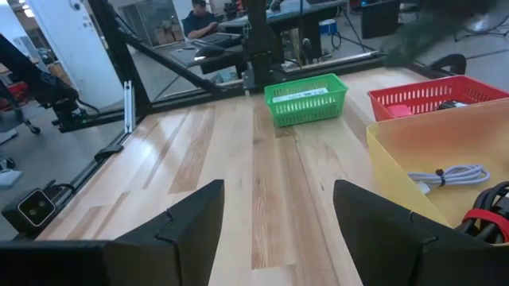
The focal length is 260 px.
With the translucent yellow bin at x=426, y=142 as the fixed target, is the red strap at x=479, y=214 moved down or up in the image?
Up.
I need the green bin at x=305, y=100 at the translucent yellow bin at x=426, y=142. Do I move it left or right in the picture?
Right.
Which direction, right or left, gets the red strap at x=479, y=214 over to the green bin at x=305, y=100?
Left.
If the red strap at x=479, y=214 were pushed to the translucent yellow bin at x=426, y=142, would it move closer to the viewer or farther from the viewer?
Farther.
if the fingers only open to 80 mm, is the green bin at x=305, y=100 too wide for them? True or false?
True.
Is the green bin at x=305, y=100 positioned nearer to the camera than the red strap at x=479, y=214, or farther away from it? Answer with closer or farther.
Farther.
